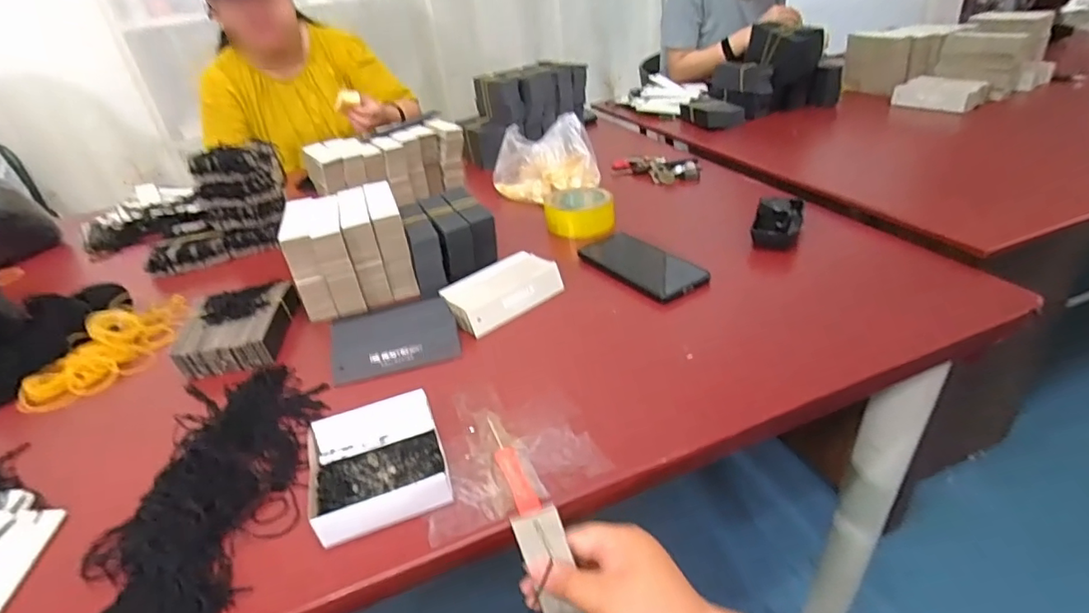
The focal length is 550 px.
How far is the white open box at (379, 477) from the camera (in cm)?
43.7
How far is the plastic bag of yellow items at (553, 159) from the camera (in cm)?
89.0
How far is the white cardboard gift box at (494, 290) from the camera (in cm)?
63.6
